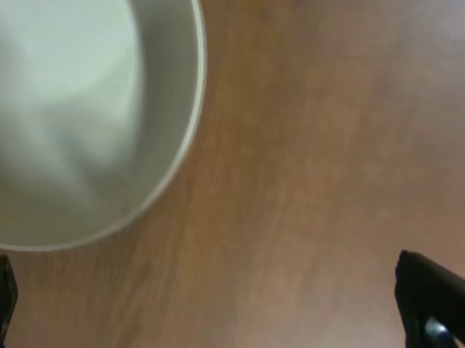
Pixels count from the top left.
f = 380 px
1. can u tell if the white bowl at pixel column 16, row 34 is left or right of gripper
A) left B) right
A
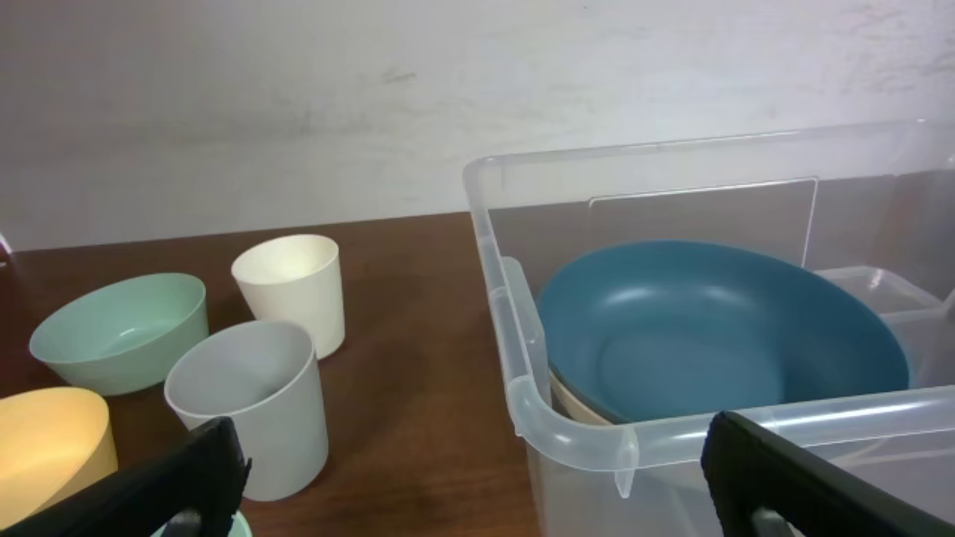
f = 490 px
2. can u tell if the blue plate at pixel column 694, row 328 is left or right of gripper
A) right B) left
A
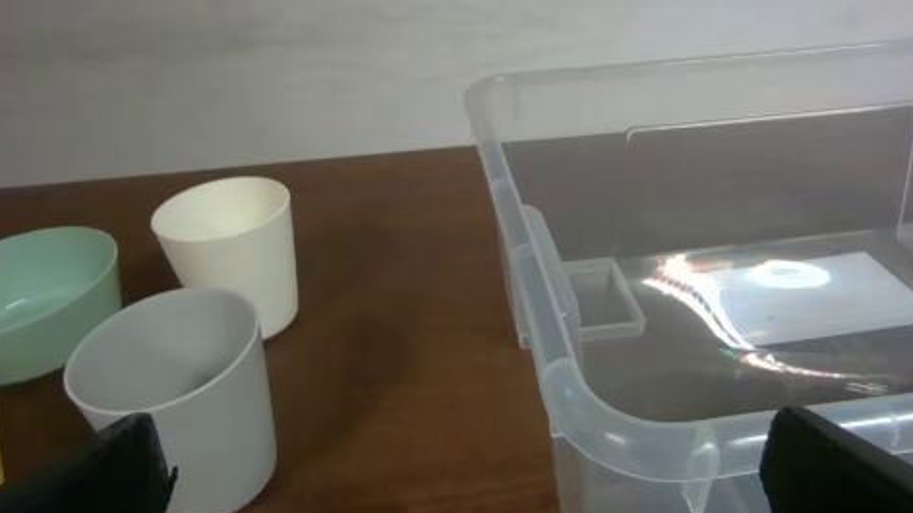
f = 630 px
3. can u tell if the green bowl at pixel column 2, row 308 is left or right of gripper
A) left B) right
A
